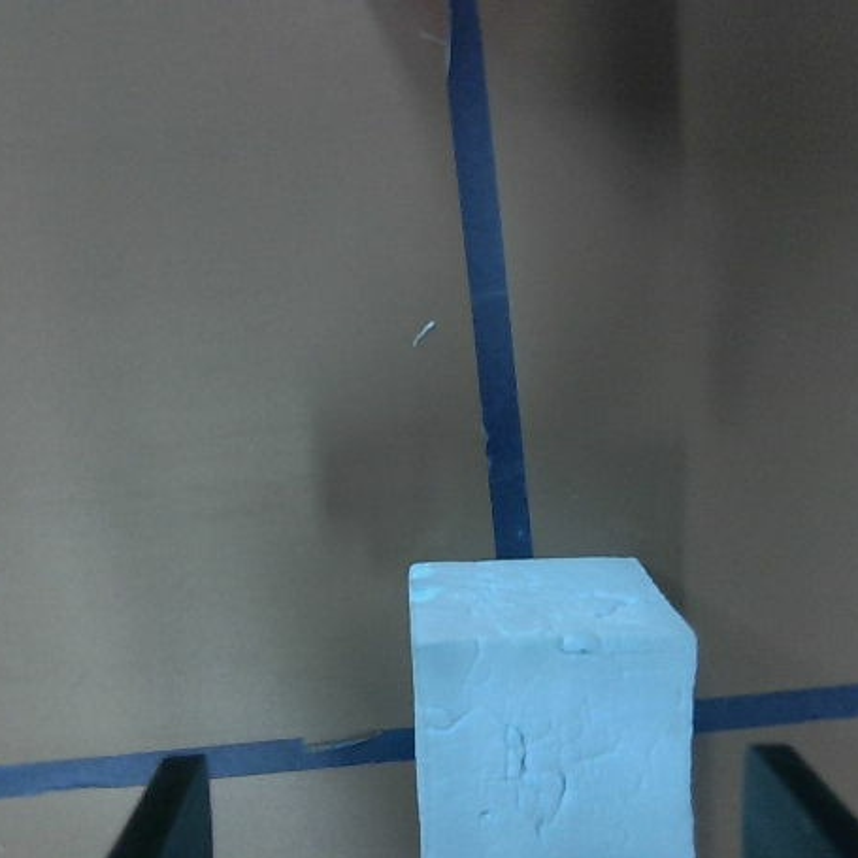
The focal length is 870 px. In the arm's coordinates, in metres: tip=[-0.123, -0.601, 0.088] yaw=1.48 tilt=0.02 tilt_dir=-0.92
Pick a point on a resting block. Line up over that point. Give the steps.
Resting block: pixel (555, 664)
Going straight down, the gripper lands at: (465, 717)
Offset right in the picture ≈ 0.019 m
Offset up in the picture ≈ 0.011 m
Picture right, in the arm's axes = (cos(yaw), sin(yaw)) = (cos(1.48), sin(1.48)) = (0.091, 0.996)
Picture up, in the arm's axes = (-sin(yaw), cos(yaw)) = (-0.996, 0.091)
Move = offset right × picture right + offset up × picture up = 0.019 × (0.091, 0.996) + 0.011 × (-0.996, 0.091) = (-0.009, 0.020) m
Target = tip + move = (-0.123, -0.601) + (-0.009, 0.020) = (-0.132, -0.581) m
Length of the move = √((-0.009)² + 0.020²) = 0.022 m
Lined up before the move (within 0.02 m)? 0.022 ≥ 0.02, so no
